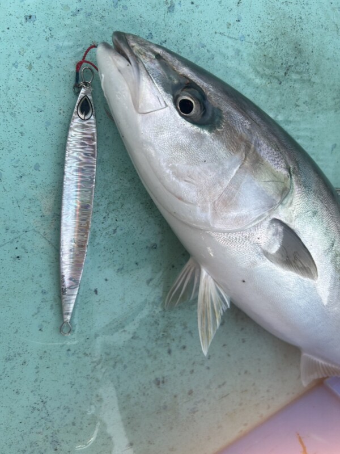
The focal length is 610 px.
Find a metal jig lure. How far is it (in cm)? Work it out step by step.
Pixel: (78, 197)
Edge pixels: (67, 333), (85, 54)
Size in the image = sqrt((85 - 67)**2 + (333 - 54)**2) = 280 px
Real size ~ 20.0 cm
Distance = focal length * real size / size in the image = 610 * 20.0 / 280 = 43.6 cm
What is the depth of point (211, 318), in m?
0.445
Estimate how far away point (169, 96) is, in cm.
38.6
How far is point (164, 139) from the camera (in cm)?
38.7
